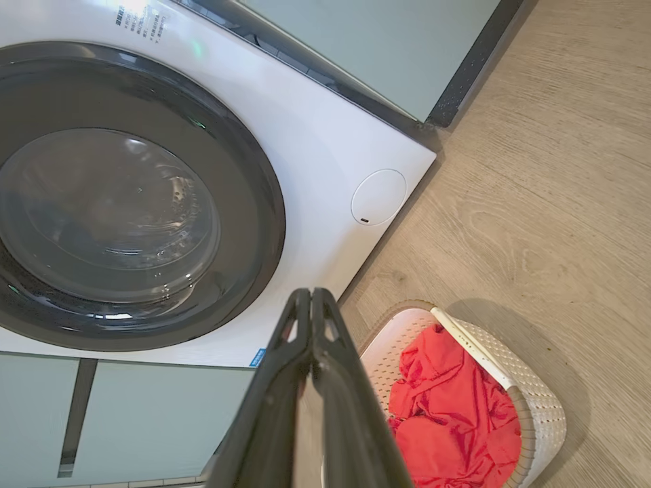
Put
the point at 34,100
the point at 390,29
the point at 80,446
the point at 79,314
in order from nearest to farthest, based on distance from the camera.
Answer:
1. the point at 34,100
2. the point at 390,29
3. the point at 79,314
4. the point at 80,446

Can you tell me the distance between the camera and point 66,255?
1.596ft

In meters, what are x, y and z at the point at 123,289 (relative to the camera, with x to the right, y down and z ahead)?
(-0.347, 0.078, 0.550)

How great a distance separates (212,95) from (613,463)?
1.974 ft

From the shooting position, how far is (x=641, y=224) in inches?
14.90

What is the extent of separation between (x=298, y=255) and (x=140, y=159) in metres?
0.302

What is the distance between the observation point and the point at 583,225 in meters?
0.426

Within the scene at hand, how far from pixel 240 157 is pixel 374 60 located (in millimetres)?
242

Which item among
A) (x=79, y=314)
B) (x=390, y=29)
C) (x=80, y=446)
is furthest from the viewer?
(x=80, y=446)

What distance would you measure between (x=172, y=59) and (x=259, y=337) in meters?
0.542

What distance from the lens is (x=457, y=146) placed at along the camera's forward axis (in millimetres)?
615

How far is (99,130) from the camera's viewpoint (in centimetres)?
39.8

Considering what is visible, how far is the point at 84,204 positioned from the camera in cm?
45.6

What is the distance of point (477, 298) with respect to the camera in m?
0.517

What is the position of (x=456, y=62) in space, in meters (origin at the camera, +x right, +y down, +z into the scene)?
(0.205, -0.287, 0.532)

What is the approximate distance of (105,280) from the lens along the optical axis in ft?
1.742

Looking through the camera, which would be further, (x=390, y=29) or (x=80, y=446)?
(x=80, y=446)

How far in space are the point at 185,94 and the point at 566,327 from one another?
1.750 ft

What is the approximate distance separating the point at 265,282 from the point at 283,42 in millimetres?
370

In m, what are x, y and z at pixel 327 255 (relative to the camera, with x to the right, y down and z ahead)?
(0.003, 0.023, 0.651)

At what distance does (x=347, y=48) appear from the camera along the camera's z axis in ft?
1.516

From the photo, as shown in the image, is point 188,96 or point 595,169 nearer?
point 188,96

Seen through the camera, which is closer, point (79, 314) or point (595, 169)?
point (595, 169)
